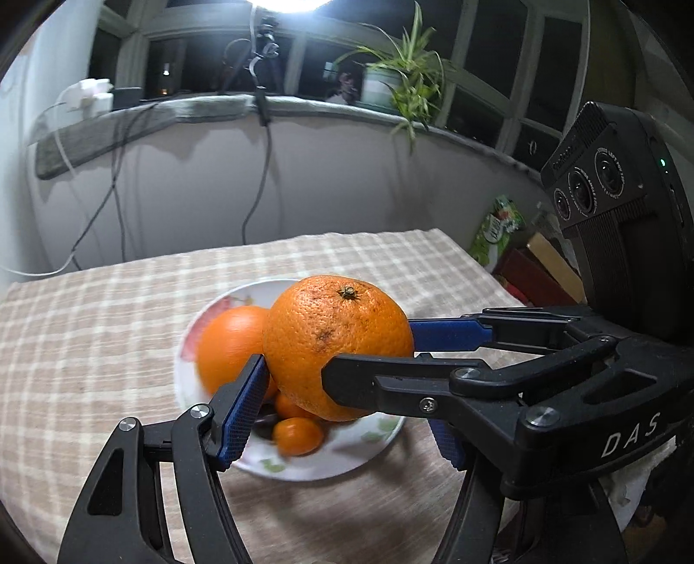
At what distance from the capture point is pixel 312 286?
11.2cm

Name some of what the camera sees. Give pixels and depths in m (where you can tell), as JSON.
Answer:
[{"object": "small orange fruit", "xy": [299, 436], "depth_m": 0.137}, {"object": "checked tablecloth", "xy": [108, 326]}, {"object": "floral plate", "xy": [347, 460], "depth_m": 0.136}, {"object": "large orange", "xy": [334, 343], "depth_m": 0.094}]

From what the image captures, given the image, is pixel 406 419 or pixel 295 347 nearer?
pixel 295 347

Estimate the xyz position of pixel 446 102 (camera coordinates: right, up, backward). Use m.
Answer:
(0.596, 1.060, -1.167)

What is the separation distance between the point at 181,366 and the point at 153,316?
0.332 feet

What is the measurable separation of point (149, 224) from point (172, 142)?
15.8cm

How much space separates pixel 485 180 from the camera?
25.79 inches

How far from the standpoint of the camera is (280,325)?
10.3 cm

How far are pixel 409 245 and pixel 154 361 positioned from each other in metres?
0.390

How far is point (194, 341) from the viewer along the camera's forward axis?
182 mm

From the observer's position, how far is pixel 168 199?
0.380 metres

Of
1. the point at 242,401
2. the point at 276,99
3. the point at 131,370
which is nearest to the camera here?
the point at 242,401

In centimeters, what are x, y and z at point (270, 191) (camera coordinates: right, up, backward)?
(-13.3, 18.0, -46.2)

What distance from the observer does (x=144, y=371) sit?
0.175 meters

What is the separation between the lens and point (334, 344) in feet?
0.309

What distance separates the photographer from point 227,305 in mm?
219

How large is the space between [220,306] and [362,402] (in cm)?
17.6

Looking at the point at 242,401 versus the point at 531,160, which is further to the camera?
the point at 531,160
